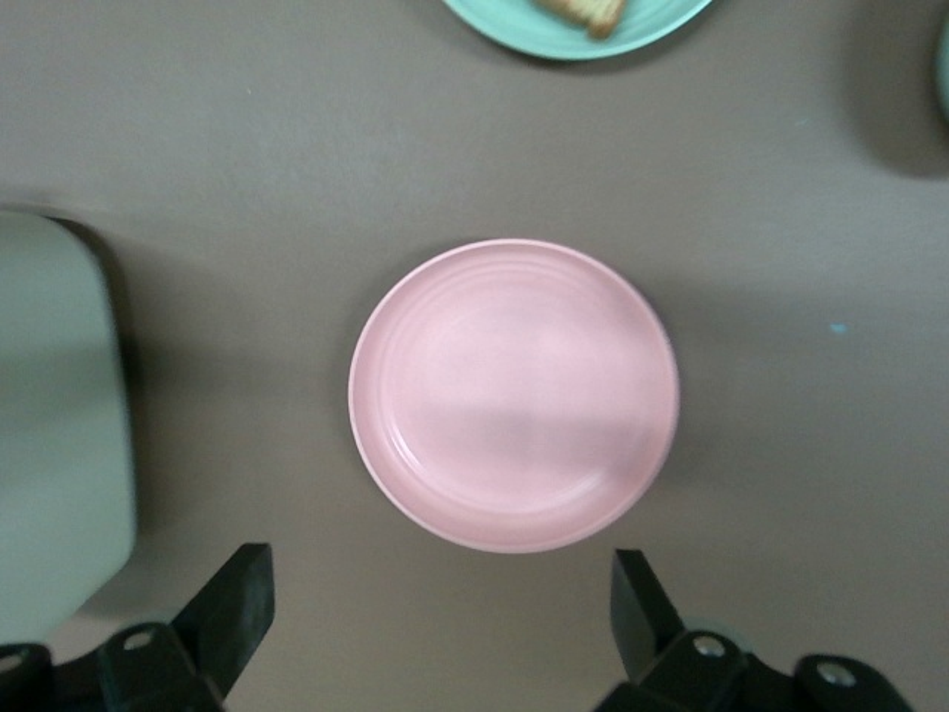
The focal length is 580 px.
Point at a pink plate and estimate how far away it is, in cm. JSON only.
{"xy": [515, 386], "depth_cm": 36.9}
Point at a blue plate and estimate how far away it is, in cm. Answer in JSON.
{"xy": [522, 25], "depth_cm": 30.8}
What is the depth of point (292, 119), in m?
0.334
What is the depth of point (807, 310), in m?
0.349
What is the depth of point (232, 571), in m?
0.134
